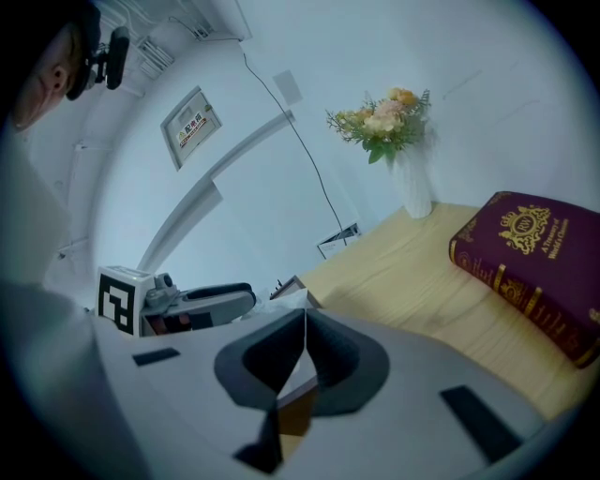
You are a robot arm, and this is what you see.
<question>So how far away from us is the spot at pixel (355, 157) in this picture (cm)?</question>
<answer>about 59.5 centimetres</answer>
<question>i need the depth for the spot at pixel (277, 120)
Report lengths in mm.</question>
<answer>about 697 millimetres</answer>
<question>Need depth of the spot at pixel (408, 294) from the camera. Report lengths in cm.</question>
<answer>about 17.8 centimetres</answer>
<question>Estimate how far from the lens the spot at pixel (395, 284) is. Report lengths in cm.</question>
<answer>about 21.1 centimetres</answer>
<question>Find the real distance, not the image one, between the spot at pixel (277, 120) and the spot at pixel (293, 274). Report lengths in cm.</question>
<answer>about 100.7 centimetres</answer>
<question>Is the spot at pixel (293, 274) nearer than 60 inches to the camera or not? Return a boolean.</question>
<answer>true</answer>
